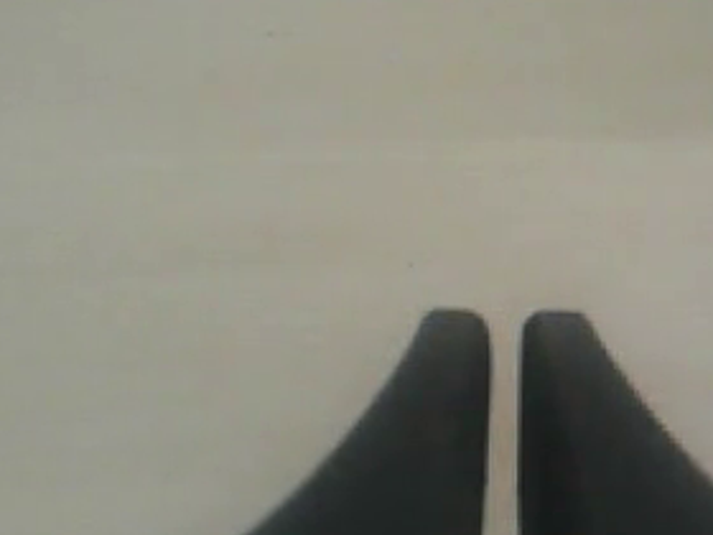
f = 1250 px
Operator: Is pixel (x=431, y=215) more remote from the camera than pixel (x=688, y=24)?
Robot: No
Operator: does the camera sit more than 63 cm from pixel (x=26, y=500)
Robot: No
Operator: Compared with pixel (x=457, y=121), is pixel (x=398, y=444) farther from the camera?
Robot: No
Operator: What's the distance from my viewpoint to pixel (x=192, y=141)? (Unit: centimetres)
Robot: About 51.3 cm
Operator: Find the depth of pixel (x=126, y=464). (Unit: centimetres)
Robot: About 38.6 cm
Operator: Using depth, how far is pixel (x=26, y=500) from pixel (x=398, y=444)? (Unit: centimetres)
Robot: About 30.9 cm
